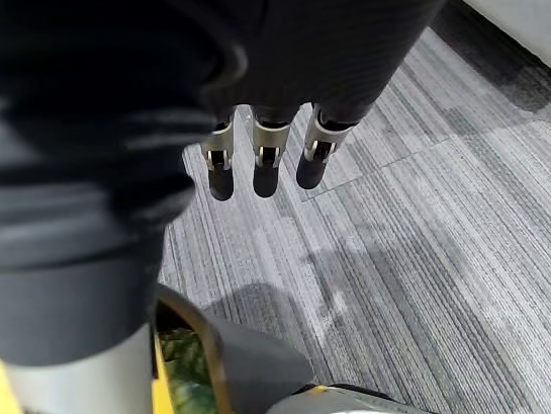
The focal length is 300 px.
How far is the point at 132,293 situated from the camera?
5.8cm

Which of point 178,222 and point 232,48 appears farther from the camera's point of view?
point 178,222

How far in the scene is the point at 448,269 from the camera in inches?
20.31

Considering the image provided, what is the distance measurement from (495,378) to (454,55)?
58.6 centimetres

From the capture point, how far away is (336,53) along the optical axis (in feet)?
0.224

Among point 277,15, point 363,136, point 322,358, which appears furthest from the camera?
point 363,136

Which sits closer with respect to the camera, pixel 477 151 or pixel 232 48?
pixel 232 48

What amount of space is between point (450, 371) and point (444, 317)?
0.075 meters

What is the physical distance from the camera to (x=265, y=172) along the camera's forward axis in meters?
0.167

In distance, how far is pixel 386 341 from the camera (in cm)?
49.8

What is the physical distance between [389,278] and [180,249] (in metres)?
0.419

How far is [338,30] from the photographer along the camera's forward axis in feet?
0.204

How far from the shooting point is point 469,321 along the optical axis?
1.587 ft

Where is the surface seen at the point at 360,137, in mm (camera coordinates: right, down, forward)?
(171, -142, 640)

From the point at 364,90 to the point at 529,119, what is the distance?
652 millimetres

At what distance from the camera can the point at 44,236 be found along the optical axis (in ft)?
0.145

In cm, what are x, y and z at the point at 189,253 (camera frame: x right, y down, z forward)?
(-18.7, 10.1, 64.5)

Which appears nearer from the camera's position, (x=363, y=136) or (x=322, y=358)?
(x=322, y=358)

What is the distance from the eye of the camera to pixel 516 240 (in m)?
0.509

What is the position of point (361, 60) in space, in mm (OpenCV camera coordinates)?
(20, -34, 72)

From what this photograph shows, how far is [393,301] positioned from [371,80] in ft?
1.643

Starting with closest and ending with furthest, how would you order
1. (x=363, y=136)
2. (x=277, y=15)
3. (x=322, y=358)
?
(x=277, y=15)
(x=322, y=358)
(x=363, y=136)

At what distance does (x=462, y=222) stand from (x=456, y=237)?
29 mm
